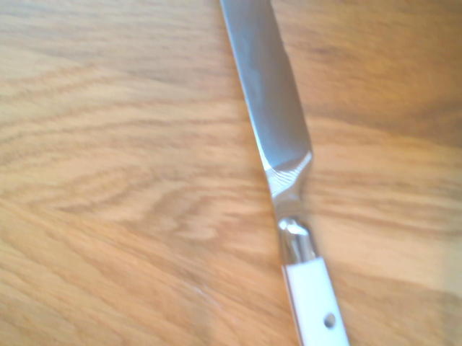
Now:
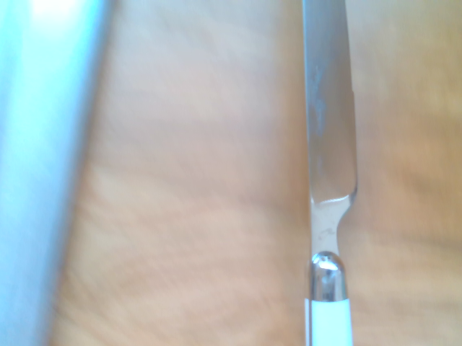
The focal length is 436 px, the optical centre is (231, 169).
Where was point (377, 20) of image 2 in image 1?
out of view
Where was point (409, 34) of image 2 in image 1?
out of view
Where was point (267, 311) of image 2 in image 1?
[159, 184]
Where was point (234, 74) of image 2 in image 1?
out of view
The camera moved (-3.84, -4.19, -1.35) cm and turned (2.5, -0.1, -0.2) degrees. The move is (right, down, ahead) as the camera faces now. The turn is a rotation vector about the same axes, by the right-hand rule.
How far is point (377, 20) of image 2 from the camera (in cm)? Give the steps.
In image 1: out of view, so can't triangulate
Depth ≈ 17.5 cm
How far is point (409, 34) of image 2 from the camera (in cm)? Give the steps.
In image 1: out of view, so can't triangulate
Depth ≈ 17.5 cm
